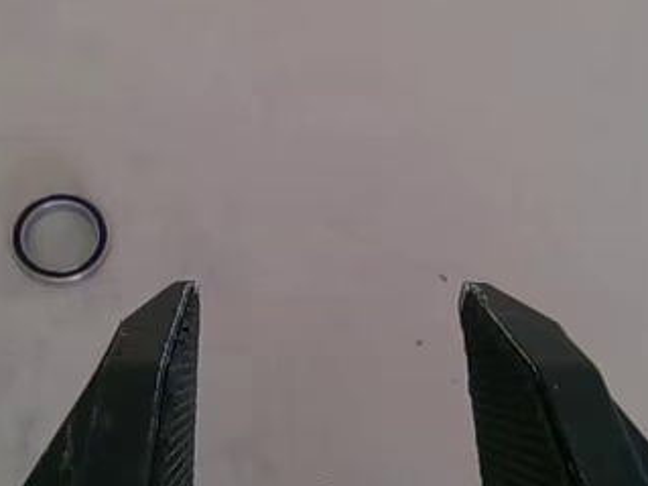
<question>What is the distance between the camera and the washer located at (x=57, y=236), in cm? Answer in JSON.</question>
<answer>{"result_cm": 16.6}</answer>
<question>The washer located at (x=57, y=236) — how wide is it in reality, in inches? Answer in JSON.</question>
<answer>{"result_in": 0.7}</answer>
